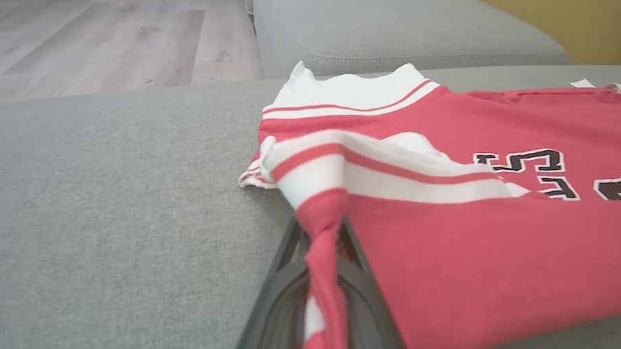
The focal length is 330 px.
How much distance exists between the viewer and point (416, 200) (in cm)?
15.6

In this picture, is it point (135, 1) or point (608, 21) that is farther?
point (135, 1)

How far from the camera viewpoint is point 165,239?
17.6 centimetres

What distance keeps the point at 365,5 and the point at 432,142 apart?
0.55 metres

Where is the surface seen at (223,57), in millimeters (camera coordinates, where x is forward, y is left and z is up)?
(1448, 370, 495)

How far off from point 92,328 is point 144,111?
0.678 ft

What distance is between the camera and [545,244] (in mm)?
136

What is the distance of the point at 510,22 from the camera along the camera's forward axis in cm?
67.6

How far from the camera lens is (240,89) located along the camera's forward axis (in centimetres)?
34.2

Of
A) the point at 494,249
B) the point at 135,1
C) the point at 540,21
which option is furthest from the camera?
the point at 135,1

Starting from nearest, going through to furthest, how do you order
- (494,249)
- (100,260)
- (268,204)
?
(494,249) → (100,260) → (268,204)

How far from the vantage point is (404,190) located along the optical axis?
0.519 feet

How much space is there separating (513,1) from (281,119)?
86.6 centimetres

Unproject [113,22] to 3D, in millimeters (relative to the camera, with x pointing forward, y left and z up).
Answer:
(1815, 1048, 810)

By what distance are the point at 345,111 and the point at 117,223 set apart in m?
0.17

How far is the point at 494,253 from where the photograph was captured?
0.14m

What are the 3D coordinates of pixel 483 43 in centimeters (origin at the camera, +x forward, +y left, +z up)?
(59.5, -30.8, 23.4)

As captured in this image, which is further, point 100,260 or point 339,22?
point 339,22

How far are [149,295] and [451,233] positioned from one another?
139mm

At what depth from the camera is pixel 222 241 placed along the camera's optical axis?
0.18 meters

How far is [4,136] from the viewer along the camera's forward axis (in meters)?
0.27

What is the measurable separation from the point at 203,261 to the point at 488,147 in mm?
201

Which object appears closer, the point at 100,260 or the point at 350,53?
the point at 100,260
